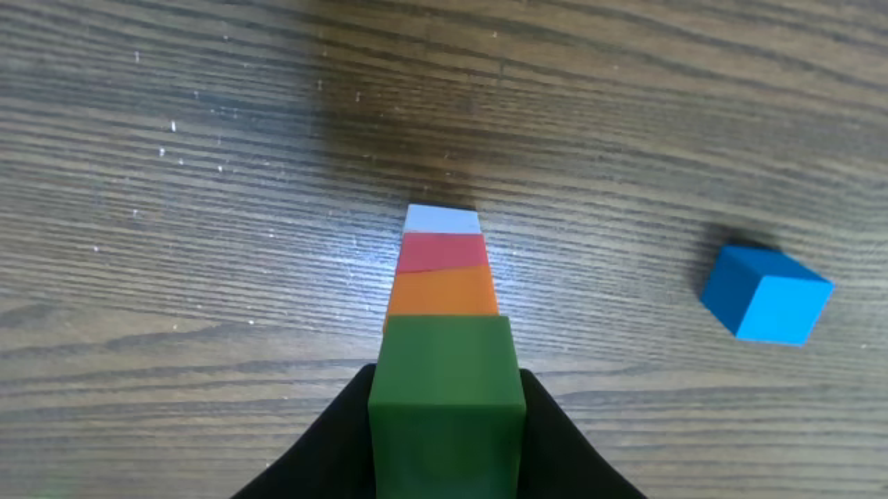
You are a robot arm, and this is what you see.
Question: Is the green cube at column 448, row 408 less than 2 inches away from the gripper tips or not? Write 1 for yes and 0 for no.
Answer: 1

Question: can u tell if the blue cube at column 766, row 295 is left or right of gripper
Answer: Right

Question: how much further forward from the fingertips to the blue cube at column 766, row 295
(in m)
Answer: ~0.059 metres

